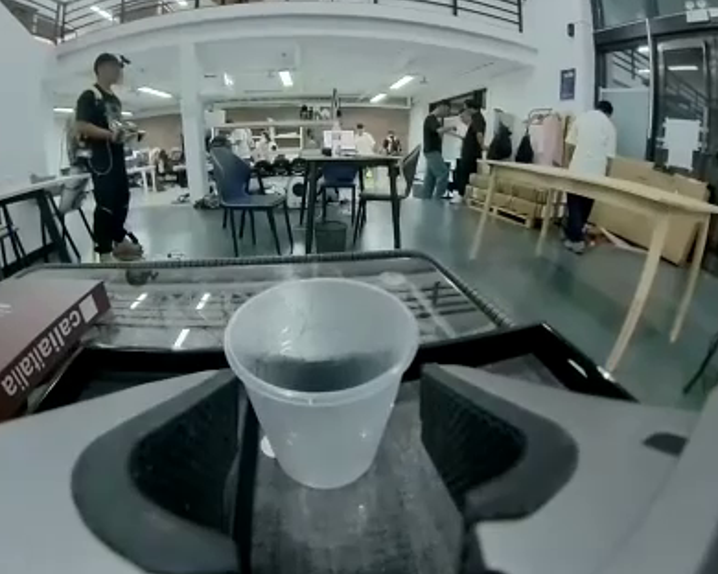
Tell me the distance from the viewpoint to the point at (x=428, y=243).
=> 2.40 m
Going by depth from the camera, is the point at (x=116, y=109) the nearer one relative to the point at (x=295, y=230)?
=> Yes
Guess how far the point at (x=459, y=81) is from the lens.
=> 4.45 m
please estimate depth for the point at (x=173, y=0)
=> 2.07 m
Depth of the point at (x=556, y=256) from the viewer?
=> 2.20 m
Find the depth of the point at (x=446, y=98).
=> 4.72 m
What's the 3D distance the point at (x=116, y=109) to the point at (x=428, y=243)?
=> 2.70 m
